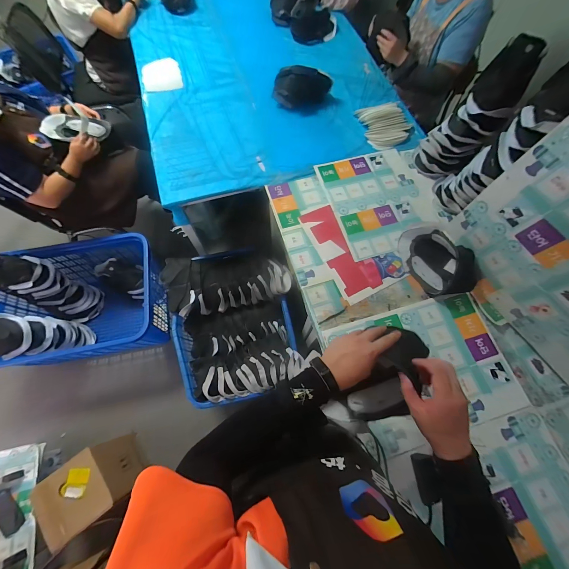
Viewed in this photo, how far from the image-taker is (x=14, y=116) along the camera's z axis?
1.114 meters

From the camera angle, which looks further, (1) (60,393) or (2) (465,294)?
(1) (60,393)

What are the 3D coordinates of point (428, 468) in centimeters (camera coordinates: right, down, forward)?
(24.3, 30.9, 44.7)

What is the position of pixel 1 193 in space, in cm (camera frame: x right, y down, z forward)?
(-115.3, -37.2, 108.1)

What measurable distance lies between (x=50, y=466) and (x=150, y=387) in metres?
0.535

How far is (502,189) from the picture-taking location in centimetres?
75.6

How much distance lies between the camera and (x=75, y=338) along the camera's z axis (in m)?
1.493

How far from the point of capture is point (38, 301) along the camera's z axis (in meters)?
1.450

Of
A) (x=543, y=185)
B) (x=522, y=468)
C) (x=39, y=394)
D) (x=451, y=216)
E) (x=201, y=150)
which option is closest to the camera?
(x=543, y=185)

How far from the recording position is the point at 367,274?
976mm

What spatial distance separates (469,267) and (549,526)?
75.7 centimetres

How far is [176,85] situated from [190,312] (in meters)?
1.129

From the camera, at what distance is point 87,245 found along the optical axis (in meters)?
1.468

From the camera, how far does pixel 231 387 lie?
3.793 ft

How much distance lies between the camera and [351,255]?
0.997 m

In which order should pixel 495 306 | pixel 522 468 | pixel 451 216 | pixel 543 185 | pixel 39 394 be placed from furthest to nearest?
1. pixel 39 394
2. pixel 451 216
3. pixel 495 306
4. pixel 522 468
5. pixel 543 185

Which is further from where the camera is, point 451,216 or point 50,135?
point 50,135

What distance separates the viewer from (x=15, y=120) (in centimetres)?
111.2

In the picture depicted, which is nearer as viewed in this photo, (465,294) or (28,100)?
(465,294)

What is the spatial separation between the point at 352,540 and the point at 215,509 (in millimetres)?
146

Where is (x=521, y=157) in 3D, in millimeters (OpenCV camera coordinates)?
(622, -333, 694)

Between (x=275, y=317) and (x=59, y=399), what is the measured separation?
1275 millimetres

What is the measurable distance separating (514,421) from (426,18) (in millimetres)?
1724
